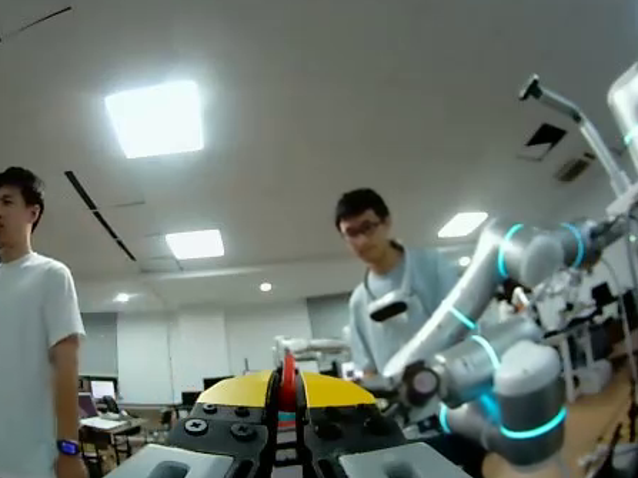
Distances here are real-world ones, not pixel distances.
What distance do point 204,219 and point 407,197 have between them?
213.5 cm

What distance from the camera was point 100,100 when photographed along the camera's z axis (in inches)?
52.84

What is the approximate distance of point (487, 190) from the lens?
3.338m

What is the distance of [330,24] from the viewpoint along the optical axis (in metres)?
1.353

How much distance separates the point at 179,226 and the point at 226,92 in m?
1.639

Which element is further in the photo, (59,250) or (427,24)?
(59,250)

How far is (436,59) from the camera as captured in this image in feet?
5.328

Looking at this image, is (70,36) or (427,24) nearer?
(70,36)

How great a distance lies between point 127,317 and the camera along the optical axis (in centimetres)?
451.4

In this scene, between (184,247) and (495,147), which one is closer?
(495,147)

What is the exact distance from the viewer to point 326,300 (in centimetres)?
487.6

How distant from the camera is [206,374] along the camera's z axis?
4.325m

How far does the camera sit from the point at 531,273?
1.695 ft

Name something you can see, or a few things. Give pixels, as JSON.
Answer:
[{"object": "red tape", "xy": [287, 383]}]

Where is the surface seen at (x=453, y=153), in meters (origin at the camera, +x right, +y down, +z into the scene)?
(1.288, -0.808, 2.603)

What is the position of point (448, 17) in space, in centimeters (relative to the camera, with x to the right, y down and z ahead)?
(81.2, -131.0, 132.5)

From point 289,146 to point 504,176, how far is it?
2621mm

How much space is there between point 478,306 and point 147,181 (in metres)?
2.391
